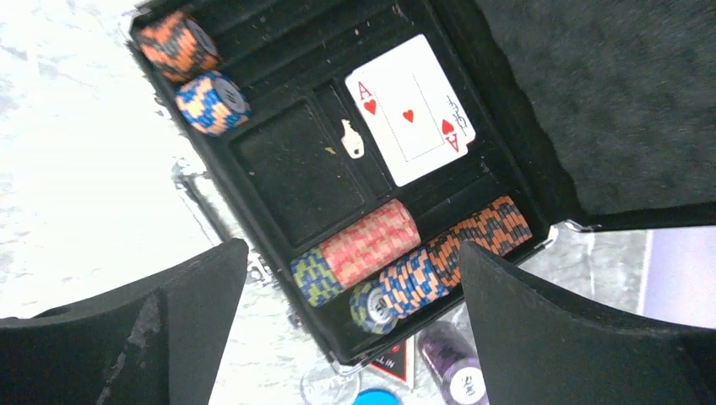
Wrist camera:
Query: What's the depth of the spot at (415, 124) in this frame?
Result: 27.9 centimetres
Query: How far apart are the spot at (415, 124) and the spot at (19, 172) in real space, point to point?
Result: 29.9 centimetres
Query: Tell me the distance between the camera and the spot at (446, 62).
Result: 27.6 centimetres
